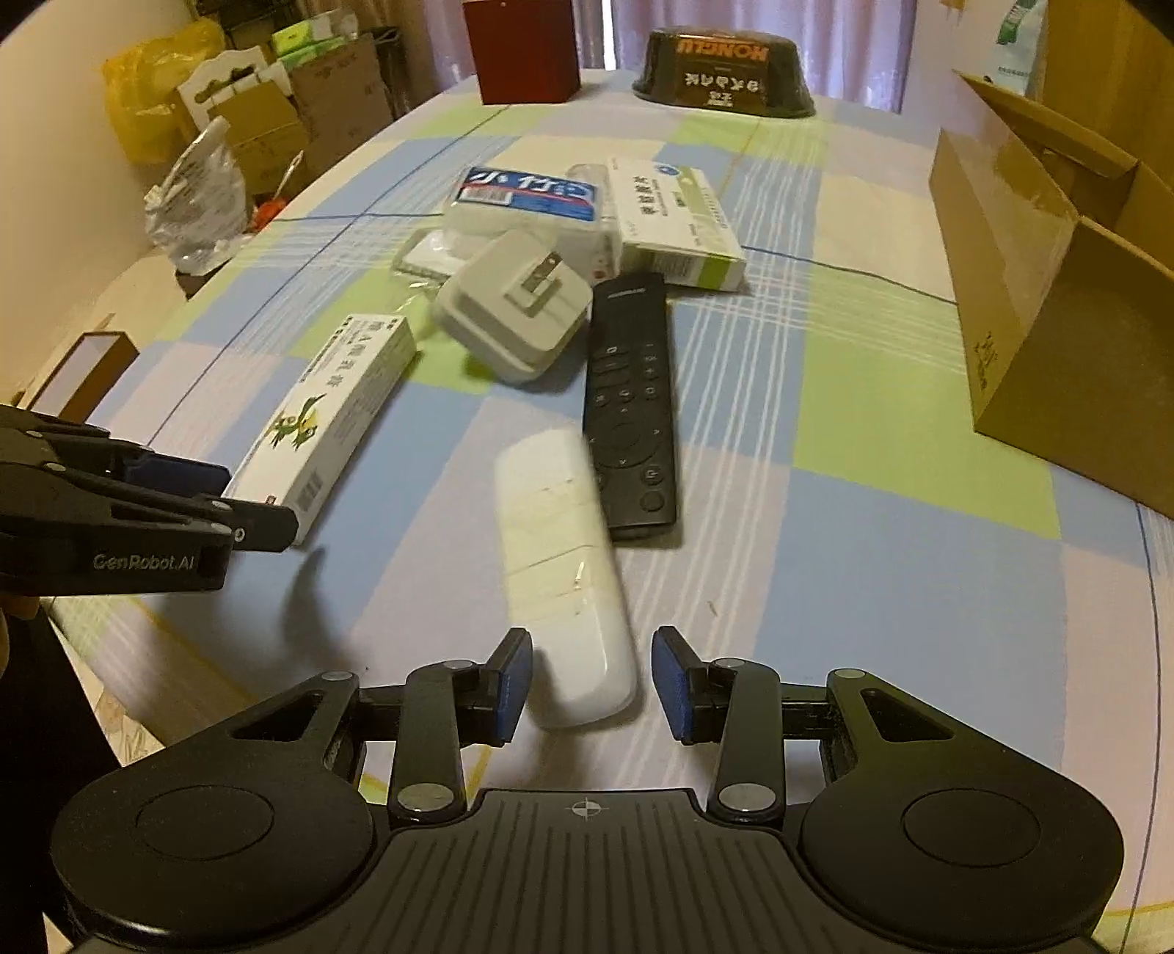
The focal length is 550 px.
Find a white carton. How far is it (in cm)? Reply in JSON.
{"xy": [299, 455], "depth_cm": 21.4}
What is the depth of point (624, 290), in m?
0.267
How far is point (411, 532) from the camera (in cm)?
22.0
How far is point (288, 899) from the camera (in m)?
0.035
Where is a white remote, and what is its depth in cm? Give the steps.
Pixel: (564, 591)
Edge pixels: (505, 589), (614, 567)
Size in pixels = sqrt((614 - 505)**2 + (589 - 567)**2) = 111 px
Actual size ~ 3.7 cm
Depth = focal length * actual size / size in pixels = 550 * 3.7 / 111 = 18.3 cm
